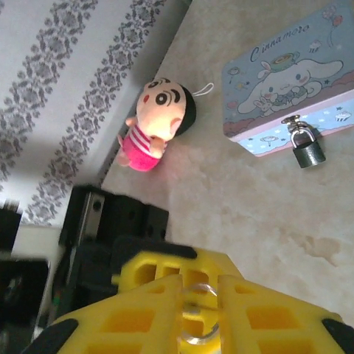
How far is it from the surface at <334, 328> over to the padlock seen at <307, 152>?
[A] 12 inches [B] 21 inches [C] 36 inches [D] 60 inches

A

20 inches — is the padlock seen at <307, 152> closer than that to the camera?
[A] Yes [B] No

A

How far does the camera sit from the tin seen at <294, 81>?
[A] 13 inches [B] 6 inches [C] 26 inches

A

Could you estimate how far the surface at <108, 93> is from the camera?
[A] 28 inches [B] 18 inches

A

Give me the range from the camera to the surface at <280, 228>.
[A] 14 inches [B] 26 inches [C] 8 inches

A

